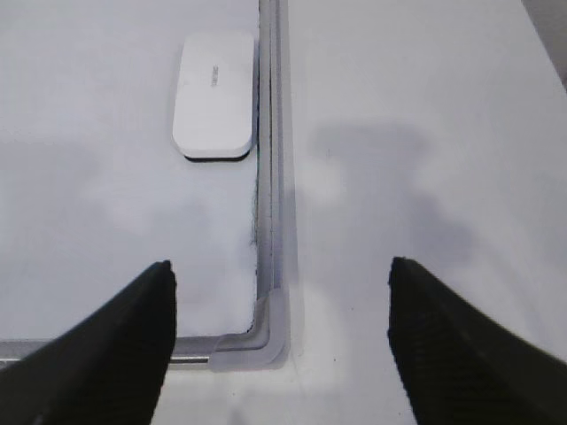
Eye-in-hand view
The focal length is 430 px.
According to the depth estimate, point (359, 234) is thirteen inches from the camera.
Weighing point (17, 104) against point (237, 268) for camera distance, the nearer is point (237, 268).
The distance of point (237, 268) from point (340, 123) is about seven inches.
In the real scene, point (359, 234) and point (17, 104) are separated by thirteen inches, point to point.
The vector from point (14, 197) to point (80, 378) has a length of thirteen inches.
